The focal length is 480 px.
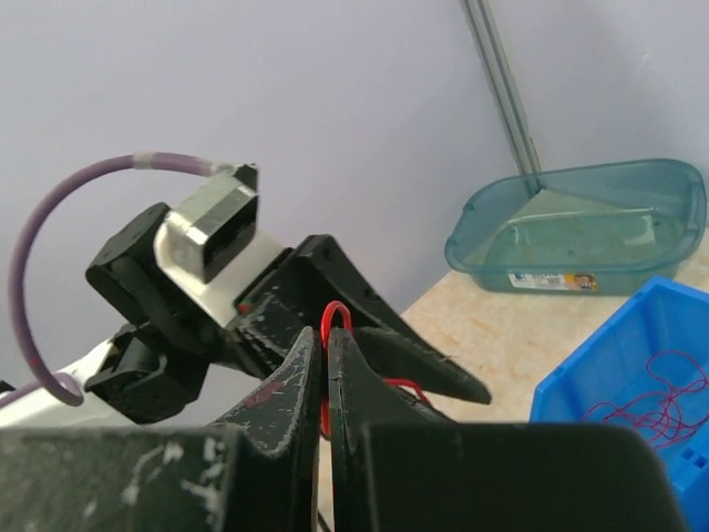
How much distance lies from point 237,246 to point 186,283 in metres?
0.03

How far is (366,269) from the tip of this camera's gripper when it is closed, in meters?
0.74

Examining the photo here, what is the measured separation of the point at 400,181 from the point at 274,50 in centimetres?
31.0

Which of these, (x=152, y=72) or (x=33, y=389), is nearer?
(x=33, y=389)

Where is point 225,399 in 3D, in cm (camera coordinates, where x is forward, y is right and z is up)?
(83.6, -22.8, -23.5)

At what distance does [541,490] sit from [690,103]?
814 millimetres

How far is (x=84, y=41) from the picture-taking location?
1.916 feet

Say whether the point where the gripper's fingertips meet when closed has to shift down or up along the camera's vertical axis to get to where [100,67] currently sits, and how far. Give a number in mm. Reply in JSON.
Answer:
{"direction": "up", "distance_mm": 275}

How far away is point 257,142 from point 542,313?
513mm

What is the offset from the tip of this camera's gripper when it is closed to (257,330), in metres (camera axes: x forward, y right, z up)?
(0.085, -0.040, -0.010)

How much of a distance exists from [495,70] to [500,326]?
1.524 ft

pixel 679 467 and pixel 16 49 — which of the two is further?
pixel 16 49

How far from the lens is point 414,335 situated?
0.26 m

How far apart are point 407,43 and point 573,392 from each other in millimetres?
592

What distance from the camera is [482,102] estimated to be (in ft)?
2.96

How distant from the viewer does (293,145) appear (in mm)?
753

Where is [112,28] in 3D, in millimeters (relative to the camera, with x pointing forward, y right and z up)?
(593, -306, 300)

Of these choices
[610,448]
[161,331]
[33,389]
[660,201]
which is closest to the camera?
[610,448]

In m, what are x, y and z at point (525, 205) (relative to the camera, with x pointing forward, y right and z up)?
(0.956, 0.338, 0.119)

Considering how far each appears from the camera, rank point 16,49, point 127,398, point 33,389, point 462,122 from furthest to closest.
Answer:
point 462,122
point 16,49
point 33,389
point 127,398

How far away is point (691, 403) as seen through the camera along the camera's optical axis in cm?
55.0

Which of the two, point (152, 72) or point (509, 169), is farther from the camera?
point (509, 169)

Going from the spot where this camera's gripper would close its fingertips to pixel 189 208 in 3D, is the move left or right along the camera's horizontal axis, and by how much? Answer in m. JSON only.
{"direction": "left", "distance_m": 0.069}

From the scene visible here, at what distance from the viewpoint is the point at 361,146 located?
81.1cm

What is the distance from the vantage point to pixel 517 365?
0.70m

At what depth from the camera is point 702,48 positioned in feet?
2.00

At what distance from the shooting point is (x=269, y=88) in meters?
0.71
